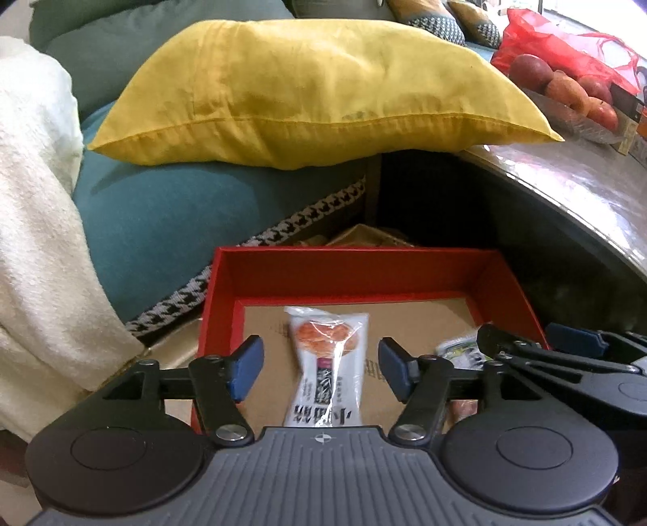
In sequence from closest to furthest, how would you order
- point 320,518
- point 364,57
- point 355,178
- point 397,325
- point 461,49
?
point 320,518
point 461,49
point 364,57
point 397,325
point 355,178

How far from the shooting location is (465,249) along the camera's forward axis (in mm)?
279

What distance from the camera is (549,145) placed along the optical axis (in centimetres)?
27.5

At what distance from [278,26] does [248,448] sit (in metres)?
0.312

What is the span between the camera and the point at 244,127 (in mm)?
215

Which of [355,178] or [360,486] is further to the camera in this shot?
[355,178]

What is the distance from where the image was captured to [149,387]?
0.249 ft

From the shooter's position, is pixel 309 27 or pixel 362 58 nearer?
pixel 362 58

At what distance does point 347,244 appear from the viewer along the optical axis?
35.8 cm

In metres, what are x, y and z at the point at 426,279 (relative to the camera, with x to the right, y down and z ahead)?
(0.108, 0.006, 0.304)

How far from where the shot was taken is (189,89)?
0.195 metres

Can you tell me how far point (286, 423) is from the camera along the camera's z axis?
0.207 m

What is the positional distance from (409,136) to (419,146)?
0.017 m

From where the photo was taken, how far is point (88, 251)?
18.4 cm

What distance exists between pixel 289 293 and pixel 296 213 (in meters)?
0.082

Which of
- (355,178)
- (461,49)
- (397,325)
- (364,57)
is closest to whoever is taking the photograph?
(461,49)

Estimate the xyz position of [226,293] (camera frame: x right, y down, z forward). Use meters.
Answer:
(-0.086, 0.017, 0.258)

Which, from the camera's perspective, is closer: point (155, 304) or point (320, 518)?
point (320, 518)

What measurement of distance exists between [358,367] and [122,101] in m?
0.310

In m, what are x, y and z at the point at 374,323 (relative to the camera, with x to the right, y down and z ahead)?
(0.050, 0.049, 0.293)

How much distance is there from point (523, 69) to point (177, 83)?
19.39 inches

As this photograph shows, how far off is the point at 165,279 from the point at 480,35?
1728 millimetres

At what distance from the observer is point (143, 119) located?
19.6 centimetres
